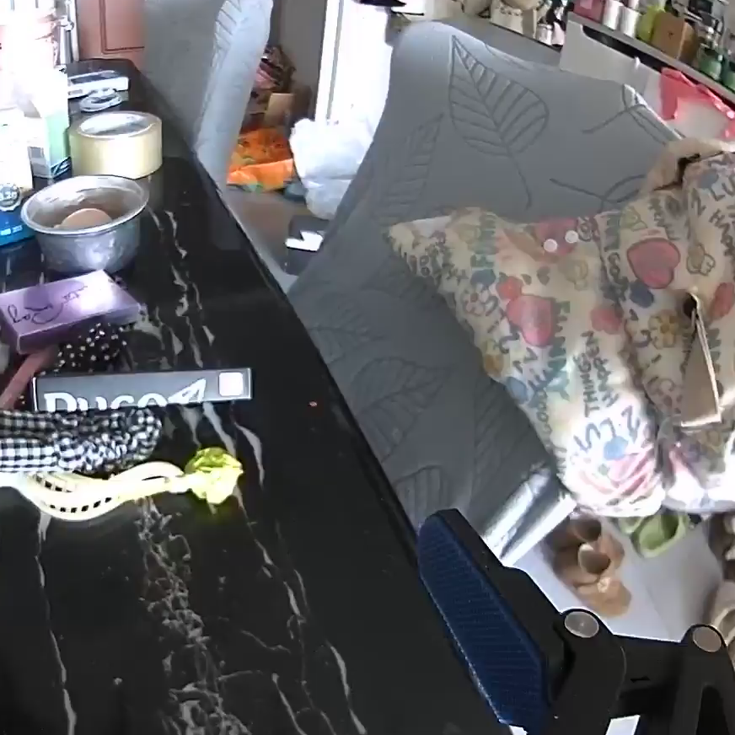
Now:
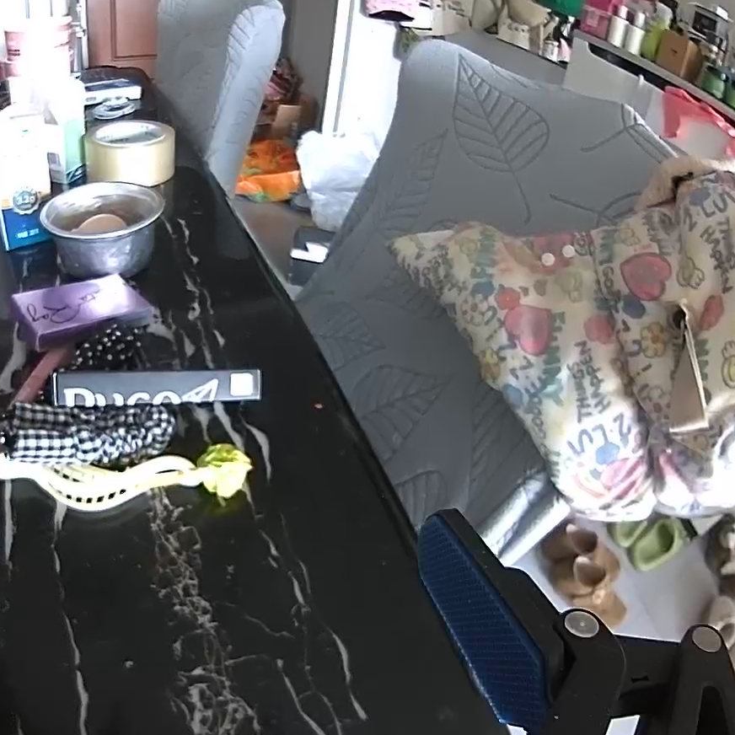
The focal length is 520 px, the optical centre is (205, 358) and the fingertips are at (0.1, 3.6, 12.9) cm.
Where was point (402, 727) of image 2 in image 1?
out of view
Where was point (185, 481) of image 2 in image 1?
[172, 488]
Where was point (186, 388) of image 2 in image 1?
[173, 390]
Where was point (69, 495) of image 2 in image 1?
[53, 504]
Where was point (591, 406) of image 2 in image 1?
[598, 400]
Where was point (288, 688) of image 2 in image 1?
[285, 704]
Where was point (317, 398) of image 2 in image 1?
[311, 395]
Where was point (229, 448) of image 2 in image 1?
[218, 452]
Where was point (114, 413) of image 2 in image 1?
[97, 418]
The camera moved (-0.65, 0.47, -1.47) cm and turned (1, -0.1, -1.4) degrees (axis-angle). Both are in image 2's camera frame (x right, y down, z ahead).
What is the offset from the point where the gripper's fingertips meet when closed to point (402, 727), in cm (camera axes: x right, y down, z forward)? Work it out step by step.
In image 1: out of view, so can't triangulate
Depth by eye: about 18.2 cm
Right of the camera: about 9.1 cm
Down from the camera: about 17.0 cm
Offset = (right, down, depth) - fingertips = (9.1, 17.0, 18.2) - (0.1, 3.6, 12.9) = (9.0, 13.4, 5.3) cm
Between the fingers? no
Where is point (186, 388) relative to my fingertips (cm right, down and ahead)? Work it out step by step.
In image 1: (173, 390)
Lens distortion: small
With the camera's turn undone = (173, 390) rotated by (-1, 0.1, 1.4) degrees = (173, 398)
Parallax in x = 173 - 186 = -13 px
Pixels from centre = 173 - 205 = -32 px
Depth = (focal length * move right - pixels from centre * move ahead) / parallax = (520 * (-0.65) - (-32) * (-1.47)) / (-13) = (-338 - 47.04) / (-13) = -385.04 / (-13) = 29.6 cm
Right of the camera = (x - centre x) * depth / focal length = (186 - 205) * 29.6 / 520 = -1.1 cm
Down from the camera = (y - centre y) * depth / focal length = (388 - 358) * 29.6 / 520 = 1.7 cm
Offset = (right, down, depth) - fingertips = (-1.1, 1.7, 29.6) - (0.1, 3.6, 12.9) = (-1.2, -1.9, 16.7) cm
Between the fingers? no
